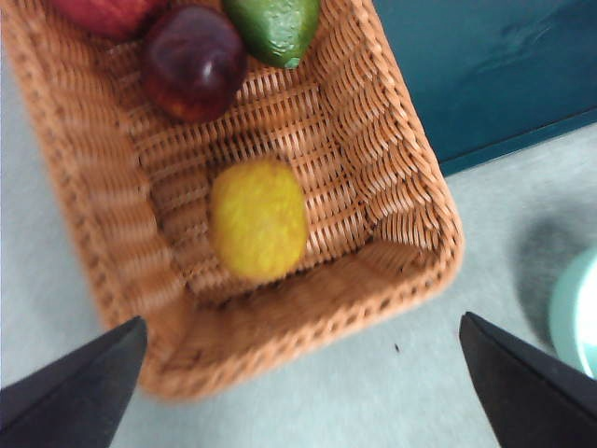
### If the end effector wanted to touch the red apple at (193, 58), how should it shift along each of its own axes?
left: 6.1 centimetres, then up: 7.5 centimetres, then forward: 14.1 centimetres

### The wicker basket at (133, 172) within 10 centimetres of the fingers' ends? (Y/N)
N

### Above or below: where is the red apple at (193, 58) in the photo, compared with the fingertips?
above

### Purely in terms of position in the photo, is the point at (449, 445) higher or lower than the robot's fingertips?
lower

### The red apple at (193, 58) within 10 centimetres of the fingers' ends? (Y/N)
N

